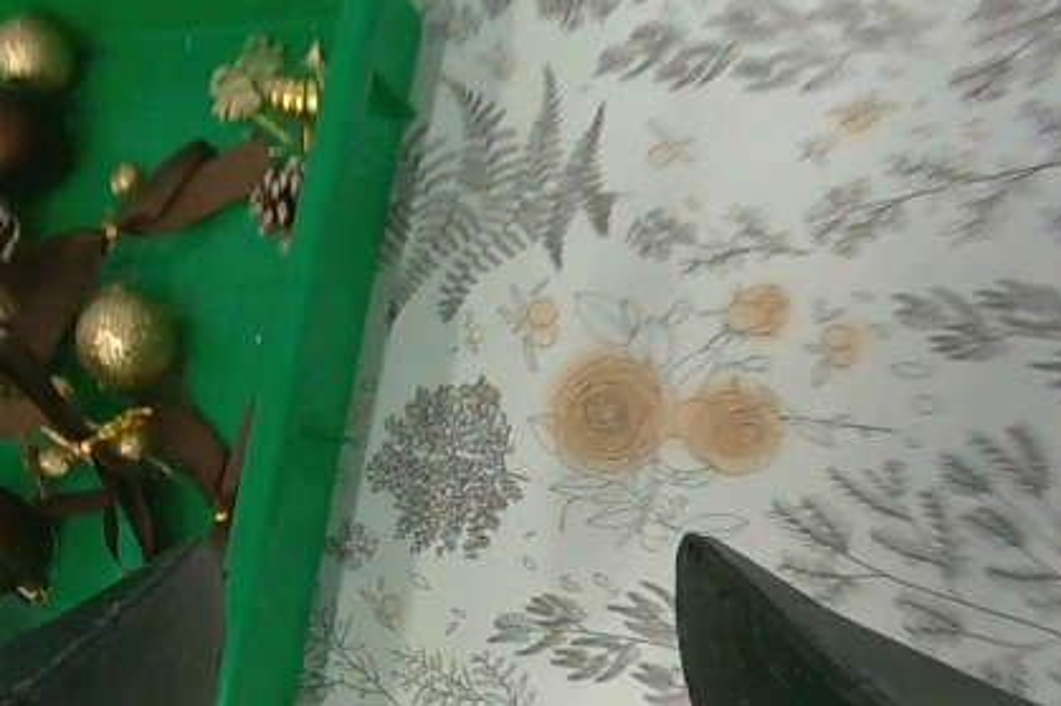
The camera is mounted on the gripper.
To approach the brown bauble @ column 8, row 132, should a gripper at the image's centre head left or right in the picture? Left.
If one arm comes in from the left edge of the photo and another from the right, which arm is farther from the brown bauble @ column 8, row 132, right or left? Right.
